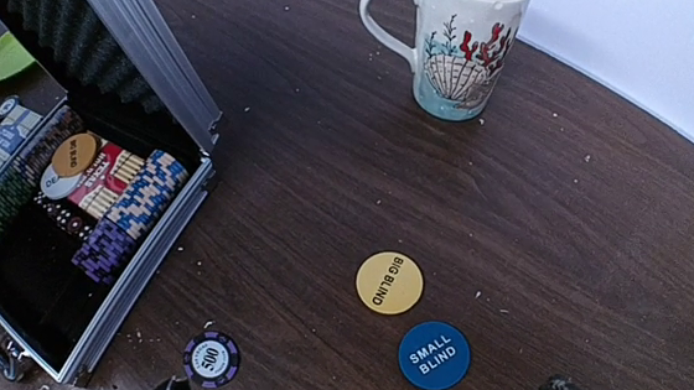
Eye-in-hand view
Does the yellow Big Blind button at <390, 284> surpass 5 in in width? nope
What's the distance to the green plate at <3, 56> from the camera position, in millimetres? around 449 mm
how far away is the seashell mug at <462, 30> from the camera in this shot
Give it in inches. around 11.7 in
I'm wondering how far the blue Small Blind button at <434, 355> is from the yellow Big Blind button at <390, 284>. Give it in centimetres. around 6.0 cm
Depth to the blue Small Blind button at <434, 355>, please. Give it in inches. around 10.4 in
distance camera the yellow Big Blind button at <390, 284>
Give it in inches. around 11.6 in
